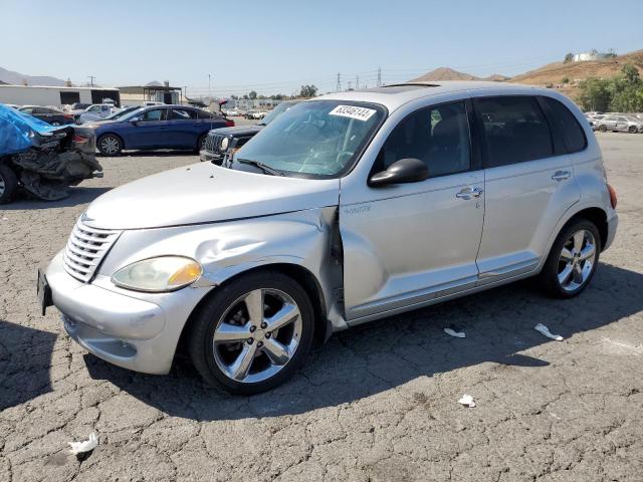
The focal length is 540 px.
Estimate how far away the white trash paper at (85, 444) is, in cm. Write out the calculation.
Edges: (69, 450), (98, 437)
Actual size ~ 16.5 cm
Size in pixels = sqrt((98 - 69)**2 + (450 - 437)**2) = 32 px
Distance from the camera = focal length * actual size / size in pixels = 540 * 16.5 / 32 = 278.4 cm
